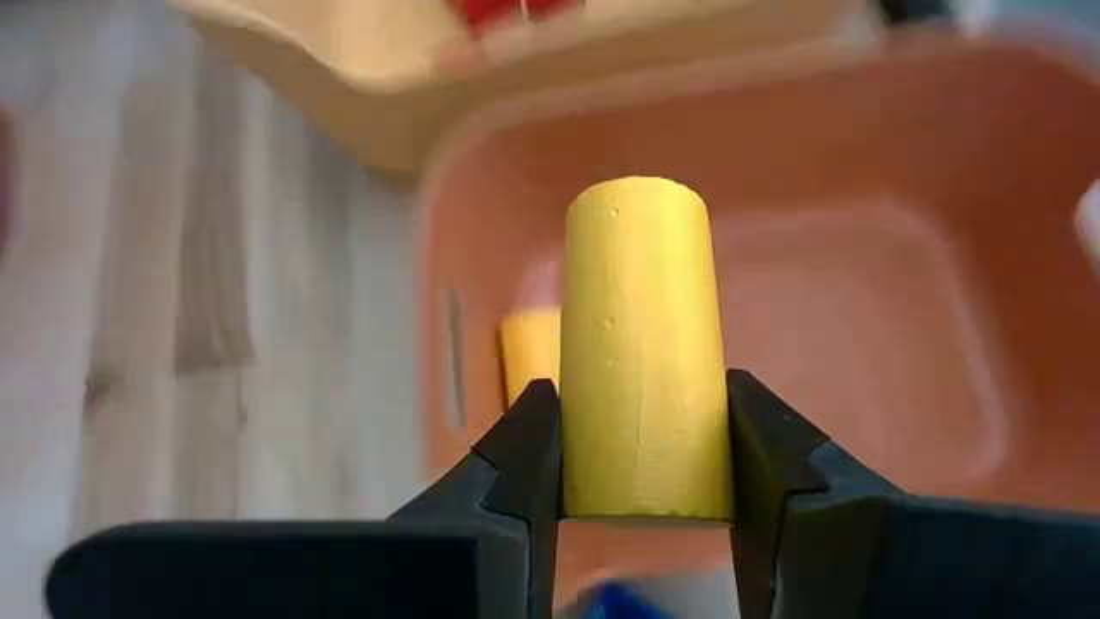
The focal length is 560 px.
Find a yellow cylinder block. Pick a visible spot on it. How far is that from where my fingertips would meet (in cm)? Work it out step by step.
Where the fingertips would meet: pixel (610, 408), depth ≈ 10.9 cm
Yellow cylinder block: pixel (643, 367), depth ≈ 8.9 cm
Ahead = object depth - fingertip depth = 8.9 - 10.9 = -2.0 cm
Right of the fingertips ≈ 0.3 cm
Down from the fingertips ≈ -1.0 cm
Distance = √(ahead² + right² + down²) = √((-2.0)² + 0.3² + (-1.0)²) = 2.3 cm
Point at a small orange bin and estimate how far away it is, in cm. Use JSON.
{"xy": [891, 165], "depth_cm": 21.4}
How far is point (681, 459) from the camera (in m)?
0.083
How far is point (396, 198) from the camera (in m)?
0.266
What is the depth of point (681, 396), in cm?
8.7
